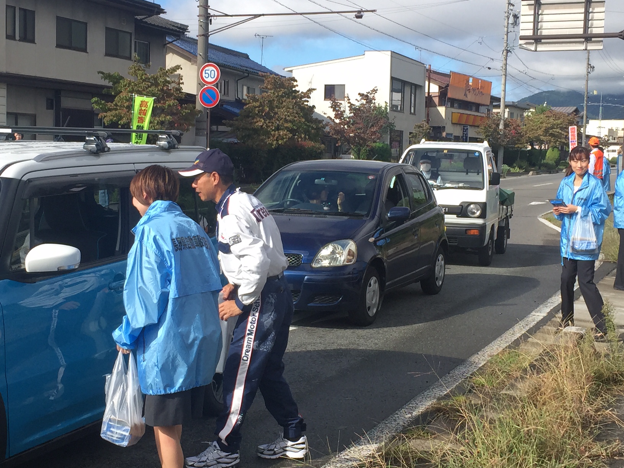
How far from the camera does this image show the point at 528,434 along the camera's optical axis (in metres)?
4.01

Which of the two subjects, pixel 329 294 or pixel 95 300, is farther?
pixel 329 294

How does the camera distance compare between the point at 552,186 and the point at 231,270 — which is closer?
the point at 231,270

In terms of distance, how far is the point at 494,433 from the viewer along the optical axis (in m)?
3.99

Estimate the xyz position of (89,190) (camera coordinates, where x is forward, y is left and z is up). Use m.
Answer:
(4.14, 1.31, 0.25)

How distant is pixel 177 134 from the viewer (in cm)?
529

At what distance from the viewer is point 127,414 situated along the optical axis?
11.1ft

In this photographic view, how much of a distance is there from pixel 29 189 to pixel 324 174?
5199 millimetres

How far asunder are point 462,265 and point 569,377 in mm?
7550

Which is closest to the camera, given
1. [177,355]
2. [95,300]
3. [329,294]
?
[177,355]

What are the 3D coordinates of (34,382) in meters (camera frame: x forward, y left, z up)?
(3.55, 1.40, -0.75)

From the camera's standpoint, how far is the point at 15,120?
2470 centimetres

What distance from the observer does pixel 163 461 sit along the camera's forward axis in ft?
11.5

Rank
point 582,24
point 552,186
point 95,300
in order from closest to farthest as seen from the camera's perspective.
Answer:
point 95,300
point 582,24
point 552,186

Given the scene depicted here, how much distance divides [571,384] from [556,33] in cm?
907

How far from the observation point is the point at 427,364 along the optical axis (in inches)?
252

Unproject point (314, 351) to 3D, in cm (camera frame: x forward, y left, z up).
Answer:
(671, -3, -113)

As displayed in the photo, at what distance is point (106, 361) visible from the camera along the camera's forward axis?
4000 millimetres

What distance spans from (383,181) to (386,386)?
324cm

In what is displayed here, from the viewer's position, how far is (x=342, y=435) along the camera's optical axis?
4730mm

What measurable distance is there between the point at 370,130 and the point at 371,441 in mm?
42234

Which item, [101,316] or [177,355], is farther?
[101,316]

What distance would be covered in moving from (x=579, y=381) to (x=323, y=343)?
2.75 m
